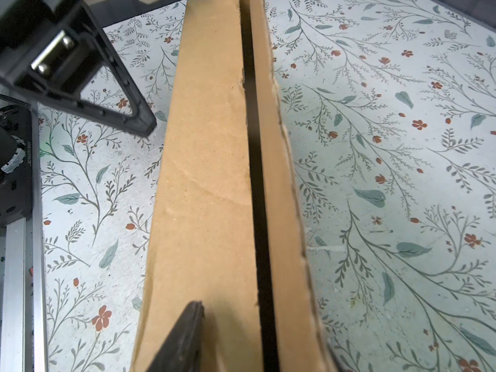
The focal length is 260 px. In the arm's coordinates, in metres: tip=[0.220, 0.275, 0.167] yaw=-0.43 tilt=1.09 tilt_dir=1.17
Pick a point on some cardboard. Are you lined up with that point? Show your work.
Cardboard: at (201, 245)
Going straight down, the gripper lands at: (243, 317)
Gap right in the image ~ -0.019 m
Gap up in the image ~ 0.027 m
Image right, in the arm's axes = (cos(yaw), sin(yaw)) = (cos(-0.43), sin(-0.43)) = (0.909, -0.417)
Image up, in the arm's axes = (-sin(yaw), cos(yaw)) = (0.417, 0.909)
Move = gap right * image right + gap up * image up = -0.019 * (0.909, -0.417) + 0.027 * (0.417, 0.909) = (-0.006, 0.032) m
New position = tip + move = (0.220, 0.275) + (-0.006, 0.032) = (0.214, 0.307) m
Distance to move = sqrt((-0.006)**2 + 0.032**2) = 0.033 m
Lined up (within 0.02 m)? 0.033 >= 0.02, so no
